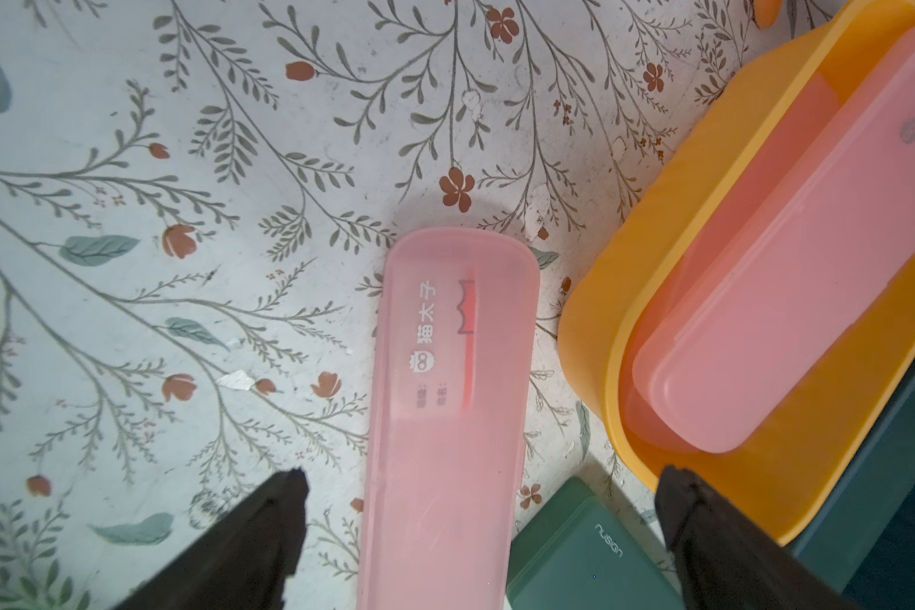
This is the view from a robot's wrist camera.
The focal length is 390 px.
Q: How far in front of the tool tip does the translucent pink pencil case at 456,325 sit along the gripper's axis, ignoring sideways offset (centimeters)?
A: Still 8.3 centimeters.
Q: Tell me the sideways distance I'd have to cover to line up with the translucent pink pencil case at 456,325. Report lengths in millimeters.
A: Close to 17 millimeters left.
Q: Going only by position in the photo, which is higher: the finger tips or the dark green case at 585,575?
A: In the photo, the finger tips appear higher than the dark green case at 585,575.
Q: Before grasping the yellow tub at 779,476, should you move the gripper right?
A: yep
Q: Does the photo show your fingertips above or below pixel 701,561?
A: In the photo, the fingertips are above pixel 701,561.
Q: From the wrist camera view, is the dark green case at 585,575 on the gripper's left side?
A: nope
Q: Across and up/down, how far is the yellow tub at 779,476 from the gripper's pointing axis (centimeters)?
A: The gripper should go 15.0 centimeters right and 9.5 centimeters down.
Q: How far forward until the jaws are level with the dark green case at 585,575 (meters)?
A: 0.052 meters in the pointing direction.
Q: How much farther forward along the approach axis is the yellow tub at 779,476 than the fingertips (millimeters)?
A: Close to 75 millimeters.
